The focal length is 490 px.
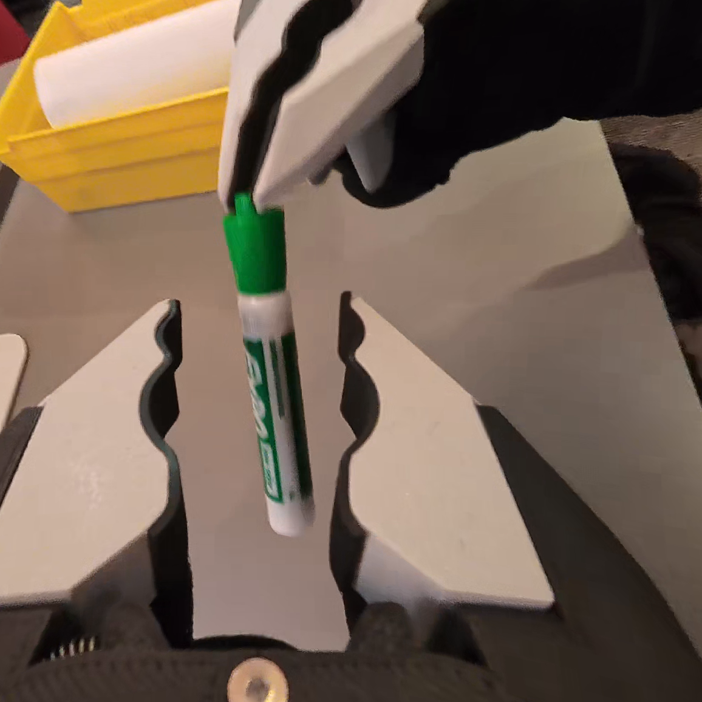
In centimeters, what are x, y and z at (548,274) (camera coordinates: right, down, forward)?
(11.6, -4.8, 33.4)

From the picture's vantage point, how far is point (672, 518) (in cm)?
26.4

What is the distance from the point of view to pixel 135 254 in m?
0.42

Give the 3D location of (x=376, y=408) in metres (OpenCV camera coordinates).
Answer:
(0.003, 0.011, 0.094)

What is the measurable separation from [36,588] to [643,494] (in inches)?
11.07

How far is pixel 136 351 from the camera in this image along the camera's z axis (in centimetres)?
10.0

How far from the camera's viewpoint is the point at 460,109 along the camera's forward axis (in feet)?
0.71

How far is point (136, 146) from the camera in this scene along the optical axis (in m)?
0.37

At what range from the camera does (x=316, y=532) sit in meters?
0.29

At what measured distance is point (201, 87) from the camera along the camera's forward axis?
14.57 inches

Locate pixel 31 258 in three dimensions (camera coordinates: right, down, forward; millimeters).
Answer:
(-332, -96, 449)

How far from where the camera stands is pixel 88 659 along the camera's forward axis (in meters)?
0.05

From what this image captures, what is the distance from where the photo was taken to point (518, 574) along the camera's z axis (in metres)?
0.07
